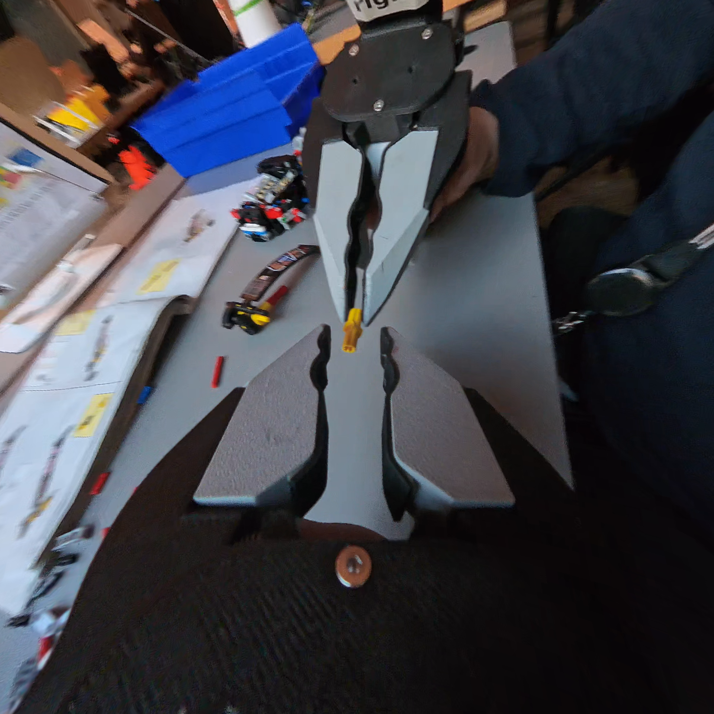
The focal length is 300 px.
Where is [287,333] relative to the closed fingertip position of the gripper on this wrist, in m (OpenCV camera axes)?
(-0.059, -0.005, 0.105)

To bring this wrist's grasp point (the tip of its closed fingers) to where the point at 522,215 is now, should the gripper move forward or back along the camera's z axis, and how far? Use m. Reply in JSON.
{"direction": "forward", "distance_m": 0.085}

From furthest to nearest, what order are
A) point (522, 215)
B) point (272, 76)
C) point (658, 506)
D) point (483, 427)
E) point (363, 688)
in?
point (272, 76), point (522, 215), point (658, 506), point (483, 427), point (363, 688)

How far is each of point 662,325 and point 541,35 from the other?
8.839 ft

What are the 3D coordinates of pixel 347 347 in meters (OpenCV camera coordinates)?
(-0.005, -0.005, 0.152)

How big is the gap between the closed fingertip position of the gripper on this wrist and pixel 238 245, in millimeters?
294

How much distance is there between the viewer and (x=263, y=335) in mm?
266

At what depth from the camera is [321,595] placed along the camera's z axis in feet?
0.152

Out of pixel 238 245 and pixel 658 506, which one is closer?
pixel 658 506

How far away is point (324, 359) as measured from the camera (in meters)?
0.110

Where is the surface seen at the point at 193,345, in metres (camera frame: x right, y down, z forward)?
(-0.159, -0.011, 0.292)

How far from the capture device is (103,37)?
3475mm

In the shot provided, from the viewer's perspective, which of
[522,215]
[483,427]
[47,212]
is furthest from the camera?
[47,212]

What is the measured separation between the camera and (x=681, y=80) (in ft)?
0.742

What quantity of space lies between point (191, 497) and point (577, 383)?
0.909ft

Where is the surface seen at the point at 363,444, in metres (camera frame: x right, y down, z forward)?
(0.004, 0.053, 0.181)

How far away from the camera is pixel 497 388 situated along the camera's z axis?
17.2 cm

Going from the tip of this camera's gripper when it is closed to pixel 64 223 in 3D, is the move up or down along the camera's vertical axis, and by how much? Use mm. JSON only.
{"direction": "up", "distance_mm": 170}

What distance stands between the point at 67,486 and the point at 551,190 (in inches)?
54.24

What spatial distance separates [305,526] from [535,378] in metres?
0.149

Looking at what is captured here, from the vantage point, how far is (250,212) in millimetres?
334

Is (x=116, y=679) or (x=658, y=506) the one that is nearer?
(x=116, y=679)

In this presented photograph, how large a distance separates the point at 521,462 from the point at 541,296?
0.524 ft

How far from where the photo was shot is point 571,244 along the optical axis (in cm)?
30.3

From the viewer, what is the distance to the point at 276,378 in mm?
98

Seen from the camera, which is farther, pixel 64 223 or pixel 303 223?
pixel 64 223

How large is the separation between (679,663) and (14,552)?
0.435 meters
